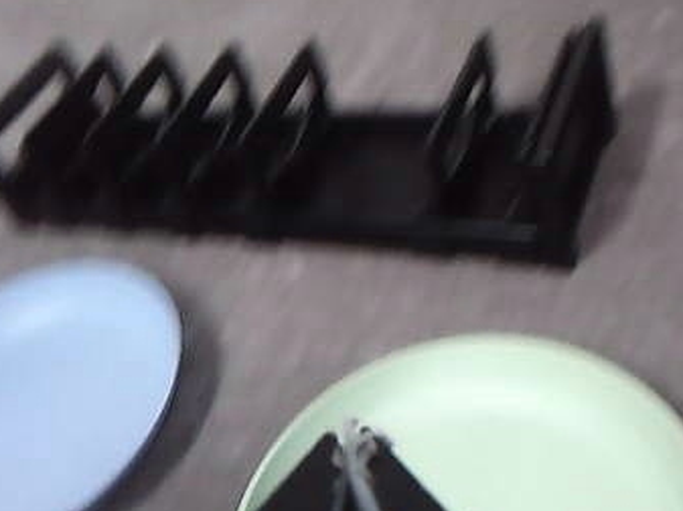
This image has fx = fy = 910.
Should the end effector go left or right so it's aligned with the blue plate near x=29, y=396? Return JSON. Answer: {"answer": "left"}
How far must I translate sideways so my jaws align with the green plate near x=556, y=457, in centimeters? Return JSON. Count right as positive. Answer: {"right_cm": 8.8}
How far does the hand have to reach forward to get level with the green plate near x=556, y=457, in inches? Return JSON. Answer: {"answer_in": 9.2}
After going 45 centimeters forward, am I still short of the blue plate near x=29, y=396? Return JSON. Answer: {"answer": false}
